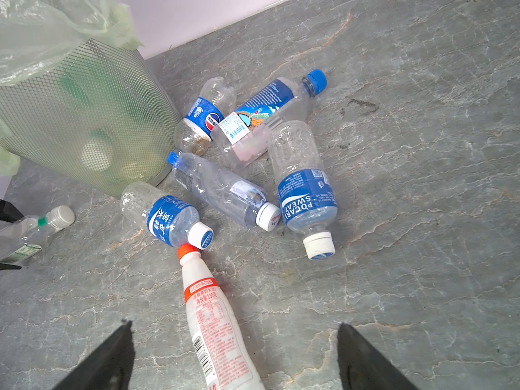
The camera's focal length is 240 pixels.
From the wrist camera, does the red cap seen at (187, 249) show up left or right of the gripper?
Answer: left
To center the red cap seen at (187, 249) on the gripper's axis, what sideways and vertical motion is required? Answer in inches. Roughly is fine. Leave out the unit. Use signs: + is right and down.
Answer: -2, 5
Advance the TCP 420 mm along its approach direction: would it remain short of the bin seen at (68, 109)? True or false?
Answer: False.
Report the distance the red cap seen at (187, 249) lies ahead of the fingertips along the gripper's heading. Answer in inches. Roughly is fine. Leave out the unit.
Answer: 8
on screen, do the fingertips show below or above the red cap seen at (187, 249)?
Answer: Below.
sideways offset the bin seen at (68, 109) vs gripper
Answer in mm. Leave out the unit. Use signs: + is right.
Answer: -193
